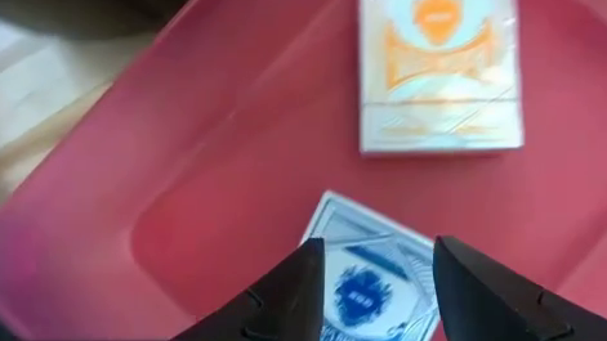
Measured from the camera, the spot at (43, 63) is 8.9 in away.
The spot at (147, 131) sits 7.6 in from the camera.
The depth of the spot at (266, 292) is 2.9 in.
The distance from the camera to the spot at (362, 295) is 6.7 in.
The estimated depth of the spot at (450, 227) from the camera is 7.3 in.
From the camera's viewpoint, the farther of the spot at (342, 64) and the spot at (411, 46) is the spot at (342, 64).
